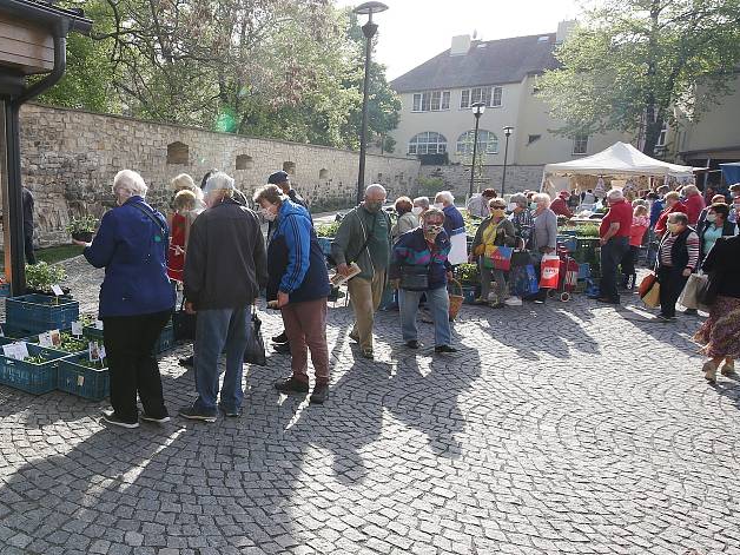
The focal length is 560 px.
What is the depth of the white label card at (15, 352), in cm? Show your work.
Endpoints: (2, 350), (28, 350)
Real size ≈ 21.8 cm
Size in the image = 28 − 2 = 26 px
Depth = focal length × real size ÷ size in the image = 560 × 21.8 ÷ 26 = 469.5 cm
